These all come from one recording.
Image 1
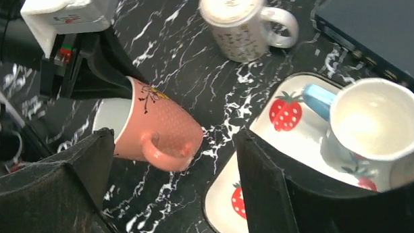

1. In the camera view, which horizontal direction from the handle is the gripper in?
left
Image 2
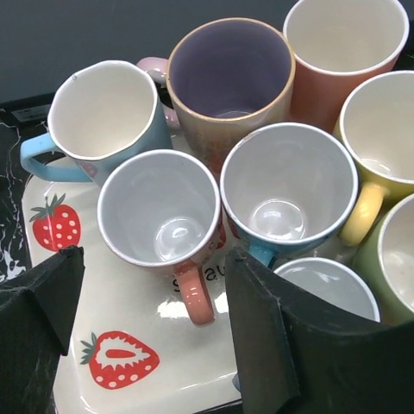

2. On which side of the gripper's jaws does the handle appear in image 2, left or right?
left
